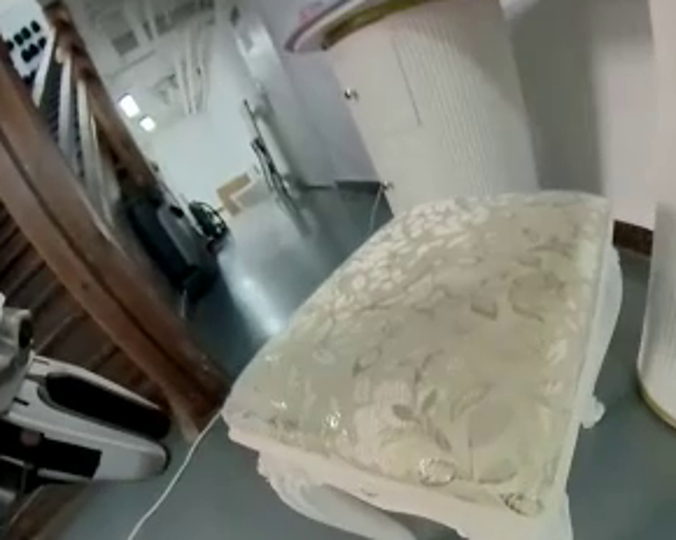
[request] Camera distance of the point at (213, 259)?
[A] 170 in
[B] 103 in
[reply] B
[request] From this vantage point, how far off is the point at (672, 427)?
[A] 14 in
[B] 3 in
[C] 4 in
[D] 8 in
[reply] A
[request] Of the point at (182, 287) and the point at (439, 266), which lies nearer to the camera?
[A] the point at (182, 287)
[B] the point at (439, 266)
[reply] B
[request] Camera distance of the point at (507, 408)?
[A] 6 in
[B] 15 in
[C] 9 in
[reply] A
[request] Between the point at (327, 387) and the point at (632, 415), what's closest to the camera?
[A] the point at (327, 387)
[B] the point at (632, 415)
[reply] A
